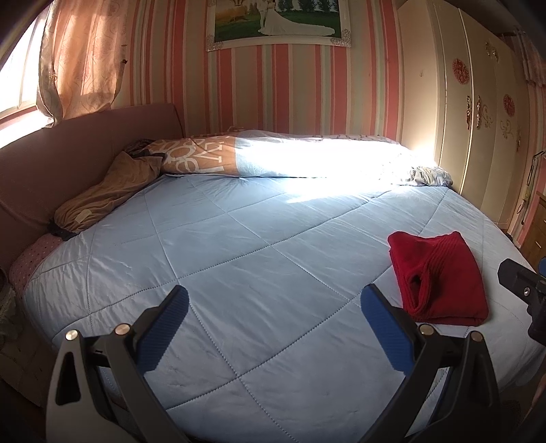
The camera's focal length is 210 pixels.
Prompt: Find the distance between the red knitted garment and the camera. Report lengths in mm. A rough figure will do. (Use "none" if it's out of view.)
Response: 308 mm

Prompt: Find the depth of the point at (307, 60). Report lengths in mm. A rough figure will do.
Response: 1435 mm

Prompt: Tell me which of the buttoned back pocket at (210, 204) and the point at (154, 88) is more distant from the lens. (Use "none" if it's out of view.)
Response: none

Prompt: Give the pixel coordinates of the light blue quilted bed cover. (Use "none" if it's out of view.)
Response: (239, 259)

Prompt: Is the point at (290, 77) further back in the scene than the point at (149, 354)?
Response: yes

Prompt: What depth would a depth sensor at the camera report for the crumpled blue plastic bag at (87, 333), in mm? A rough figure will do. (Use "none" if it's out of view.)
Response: none

